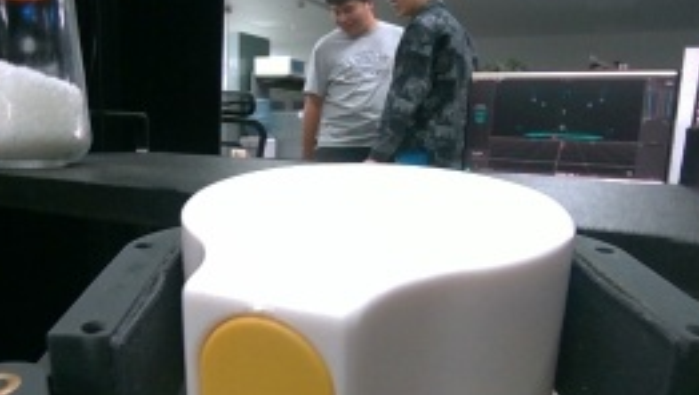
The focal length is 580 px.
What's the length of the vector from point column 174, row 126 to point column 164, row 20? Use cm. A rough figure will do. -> 28cm
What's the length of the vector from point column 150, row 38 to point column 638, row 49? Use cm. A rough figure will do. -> 536cm
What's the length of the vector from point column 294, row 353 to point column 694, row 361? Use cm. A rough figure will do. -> 5cm
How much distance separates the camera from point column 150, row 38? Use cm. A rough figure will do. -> 150cm
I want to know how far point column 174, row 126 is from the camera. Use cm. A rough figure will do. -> 156cm
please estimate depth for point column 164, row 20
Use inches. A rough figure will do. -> 60in
